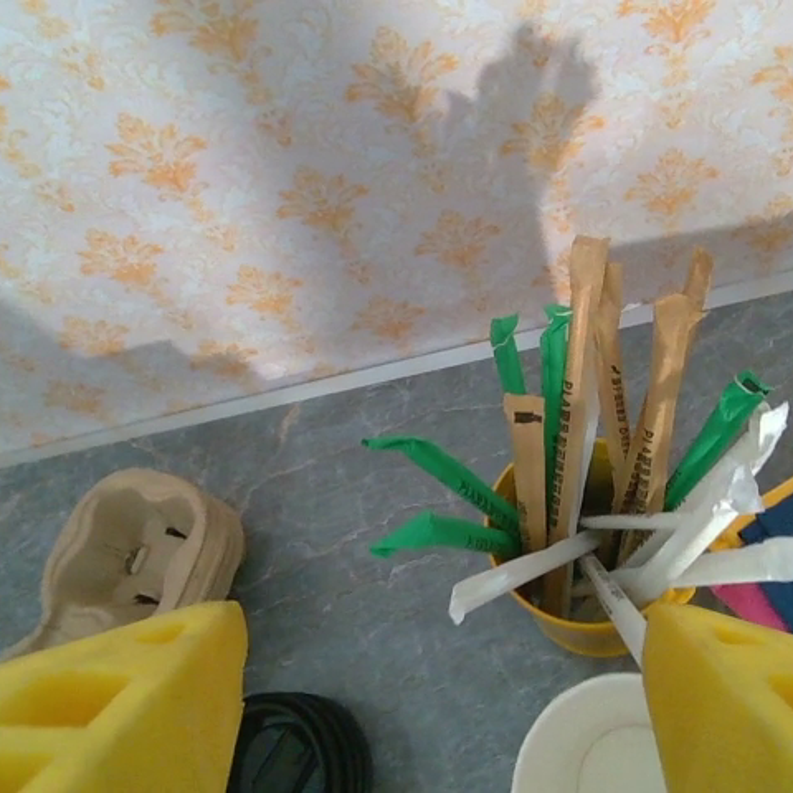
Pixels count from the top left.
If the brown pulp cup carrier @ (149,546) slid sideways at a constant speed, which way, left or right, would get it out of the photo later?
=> Right.
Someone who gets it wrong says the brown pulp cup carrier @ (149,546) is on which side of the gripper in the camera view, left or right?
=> Right.
